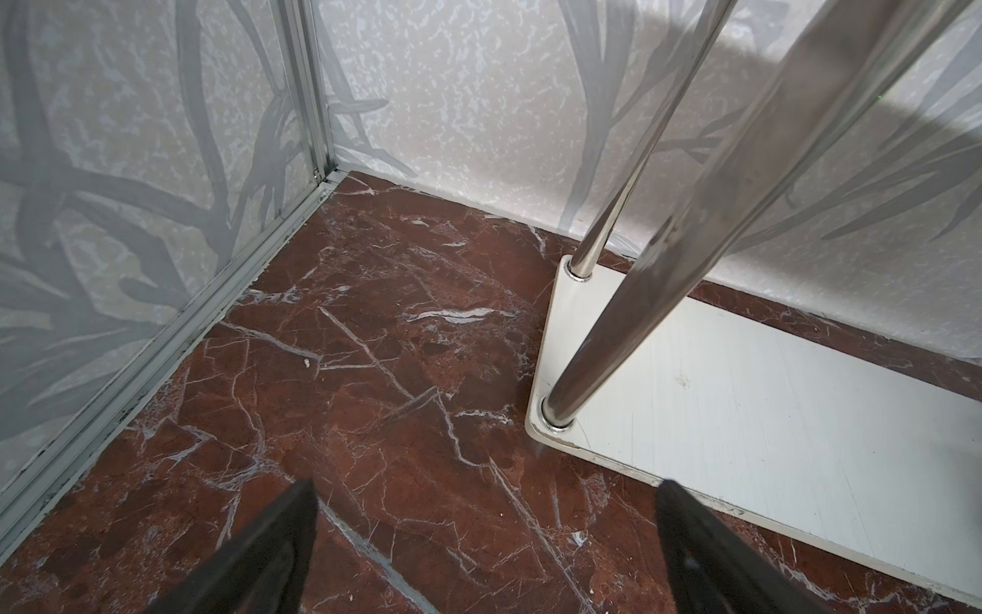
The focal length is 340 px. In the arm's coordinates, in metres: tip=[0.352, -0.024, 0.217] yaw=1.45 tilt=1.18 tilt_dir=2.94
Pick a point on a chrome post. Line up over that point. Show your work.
Chrome post: pixel (861, 43)
Spot straight below the gripper: (428, 579)
Error right in the image ≈ 0.071 m
Error up in the image ≈ 0.073 m
Image right, in the arm's axes = (cos(yaw), sin(yaw)) = (cos(1.45), sin(1.45)) = (0.121, 0.993)
Image up, in the arm's axes = (-sin(yaw), cos(yaw)) = (-0.993, 0.121)
Move = error right × image right + error up × image up = 0.071 × (0.121, 0.993) + 0.073 × (-0.993, 0.121) = (-0.064, 0.079) m
New position = tip + move = (0.352, -0.024) + (-0.064, 0.079) = (0.288, 0.055) m
Distance to move = √((-0.064)² + 0.079²) = 0.102 m
Lined up to begin with (within 0.02 m)? 0.102 ≥ 0.02, so no
